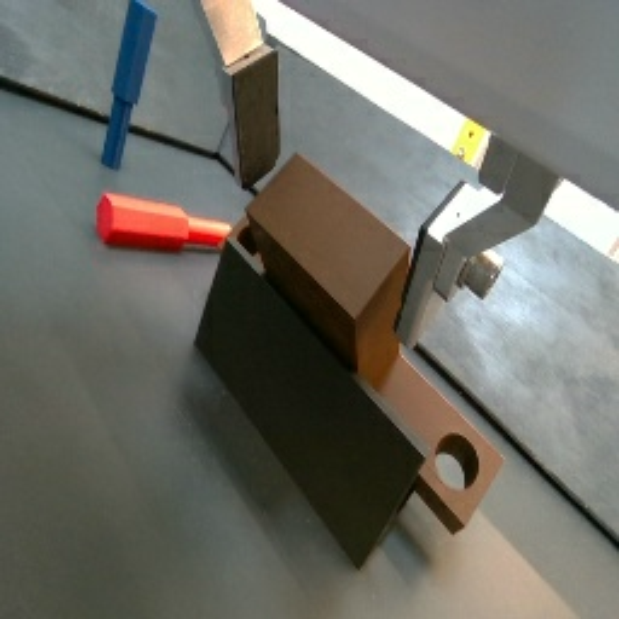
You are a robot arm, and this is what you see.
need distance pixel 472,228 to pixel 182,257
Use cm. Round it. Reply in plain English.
The distance from pixel 472,228 to pixel 182,257 is 22 cm.
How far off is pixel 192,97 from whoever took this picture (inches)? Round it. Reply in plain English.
The depth of pixel 192,97 is 19 in.
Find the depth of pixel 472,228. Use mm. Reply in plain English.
Seen from the camera, pixel 472,228 lies at a depth of 95 mm.
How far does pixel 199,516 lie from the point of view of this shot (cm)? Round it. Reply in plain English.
The estimated depth of pixel 199,516 from the camera is 14 cm.
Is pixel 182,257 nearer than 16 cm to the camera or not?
nope
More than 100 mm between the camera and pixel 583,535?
yep
